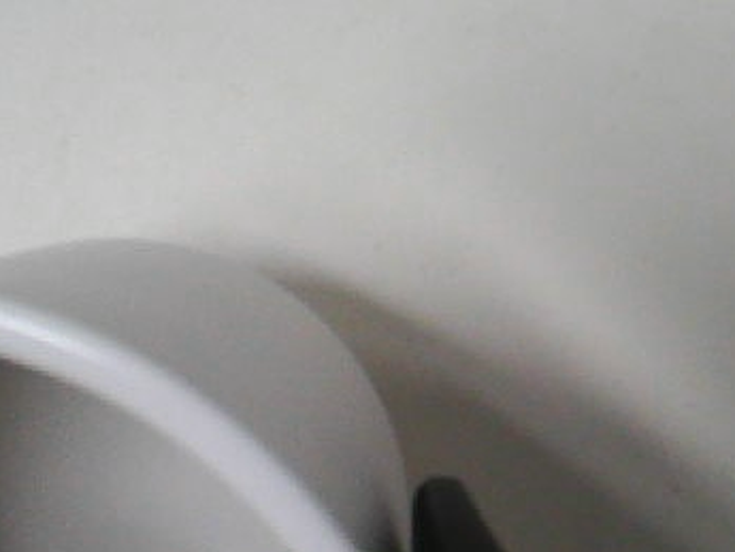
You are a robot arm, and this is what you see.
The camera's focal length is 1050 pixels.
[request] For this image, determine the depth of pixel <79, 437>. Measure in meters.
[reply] Estimated at 0.158 m.
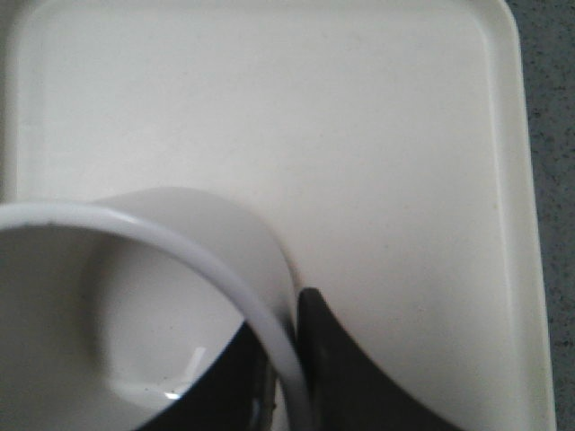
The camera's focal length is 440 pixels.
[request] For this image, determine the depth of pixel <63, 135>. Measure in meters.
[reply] Estimated at 0.181 m.
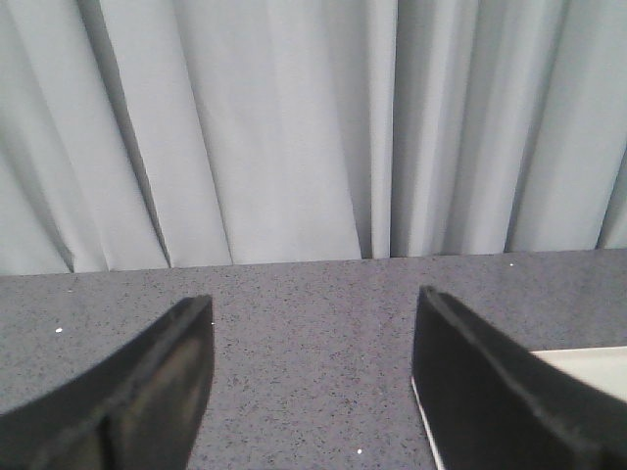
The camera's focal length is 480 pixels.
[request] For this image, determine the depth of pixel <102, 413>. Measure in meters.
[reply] Estimated at 0.067 m.
